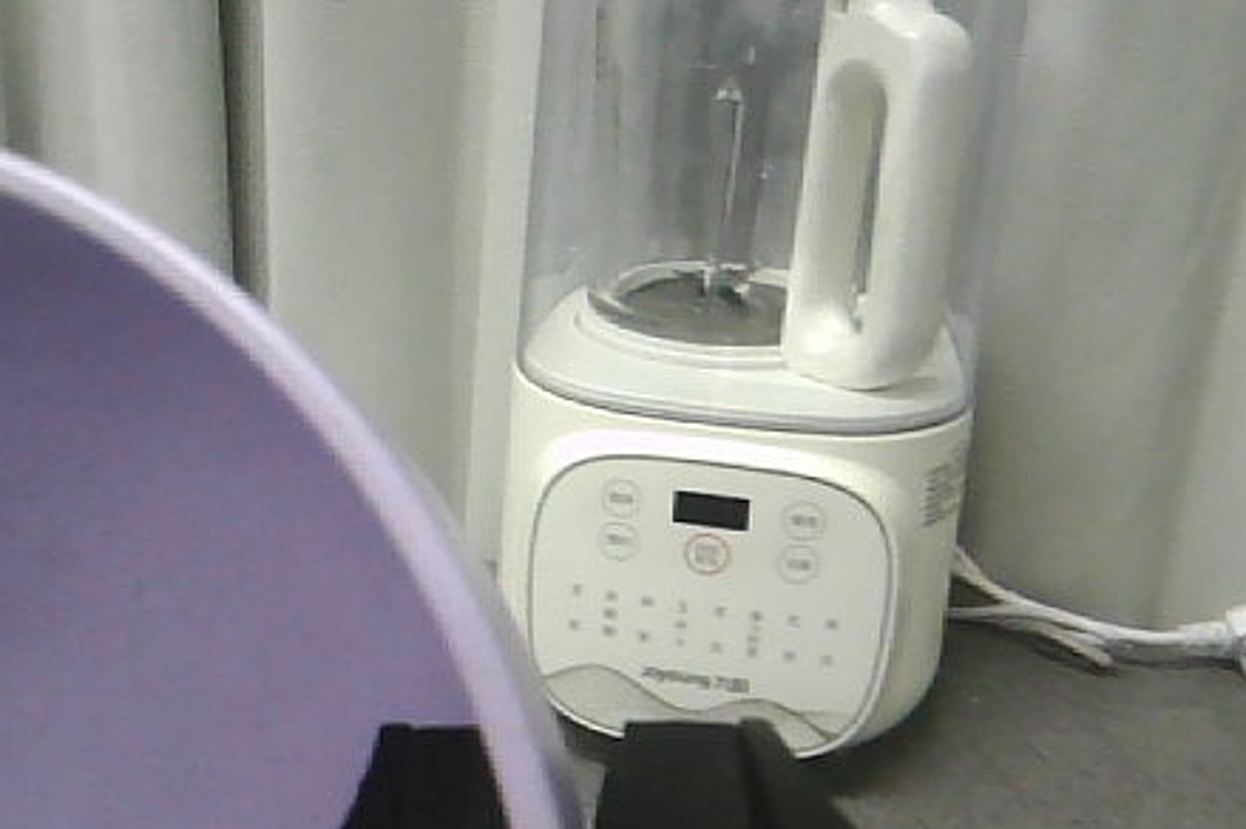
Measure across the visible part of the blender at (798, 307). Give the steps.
Actual size ≈ 19.3 cm
Opposite edges: (522, 280), (971, 325)
Size in the image = √((971 − 522)² + (325 − 280)²) = 451 px
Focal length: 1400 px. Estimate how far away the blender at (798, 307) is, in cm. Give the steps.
Distance = focal length × actual size / size in the image = 1400 × 19.3 / 451 = 59.9 cm
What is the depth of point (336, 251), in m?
0.76
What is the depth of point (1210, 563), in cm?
72.4
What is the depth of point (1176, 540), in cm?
72.7
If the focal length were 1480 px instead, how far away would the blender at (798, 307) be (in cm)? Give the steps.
Distance = focal length × actual size / size in the image = 1480 × 19.3 / 451 = 63.3 cm
